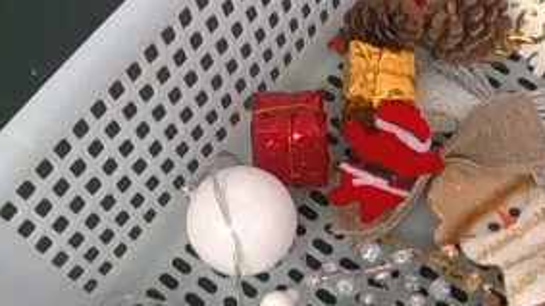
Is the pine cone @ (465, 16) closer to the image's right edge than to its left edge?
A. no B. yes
B.

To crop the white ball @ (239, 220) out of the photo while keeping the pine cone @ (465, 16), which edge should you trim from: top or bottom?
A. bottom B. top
A.

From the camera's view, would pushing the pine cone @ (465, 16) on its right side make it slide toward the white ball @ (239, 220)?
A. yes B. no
A.

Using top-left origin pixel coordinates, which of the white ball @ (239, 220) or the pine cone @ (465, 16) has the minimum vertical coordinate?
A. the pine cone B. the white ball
A.

